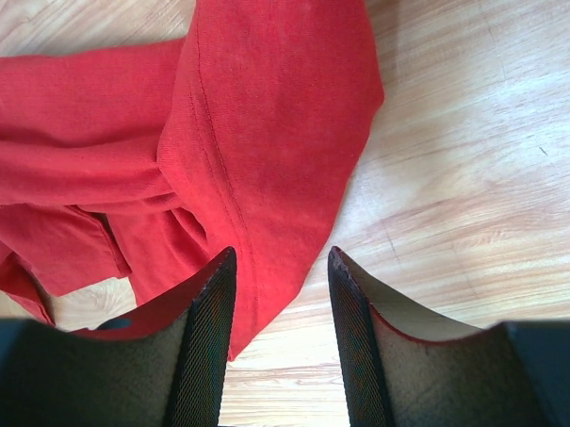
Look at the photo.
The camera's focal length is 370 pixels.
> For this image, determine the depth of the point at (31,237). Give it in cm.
25 centimetres
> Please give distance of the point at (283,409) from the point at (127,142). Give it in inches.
9 inches
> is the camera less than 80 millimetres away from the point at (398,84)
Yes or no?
no
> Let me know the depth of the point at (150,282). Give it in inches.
11 inches
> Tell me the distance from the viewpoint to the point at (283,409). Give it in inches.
12 inches
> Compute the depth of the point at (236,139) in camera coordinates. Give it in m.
0.16 metres
